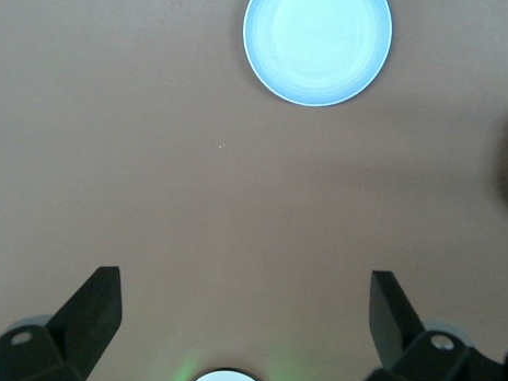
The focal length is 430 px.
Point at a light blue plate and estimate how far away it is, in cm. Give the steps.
Pixel: (316, 31)
Endpoints: (244, 30), (391, 30)
Size in pixels = 391 - 244 = 147 px
Real size ~ 19.8 cm
Depth = focal length * real size / size in pixels = 430 * 19.8 / 147 = 57.9 cm
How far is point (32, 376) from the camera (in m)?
0.09
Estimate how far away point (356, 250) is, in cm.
66.4
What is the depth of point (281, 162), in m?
0.64
